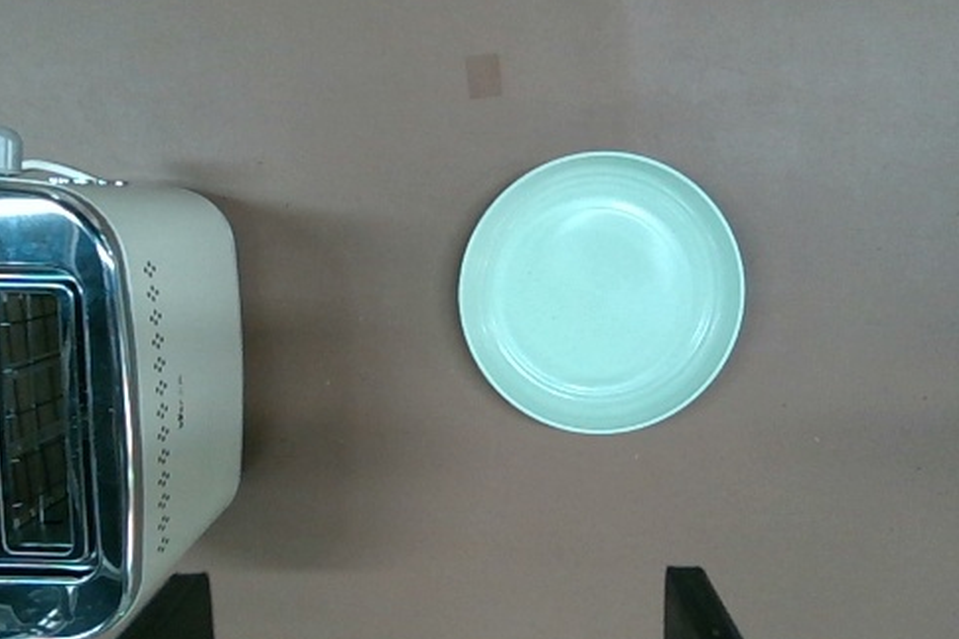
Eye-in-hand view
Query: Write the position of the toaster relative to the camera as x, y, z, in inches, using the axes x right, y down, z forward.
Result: (-7.9, -0.2, 14.9)
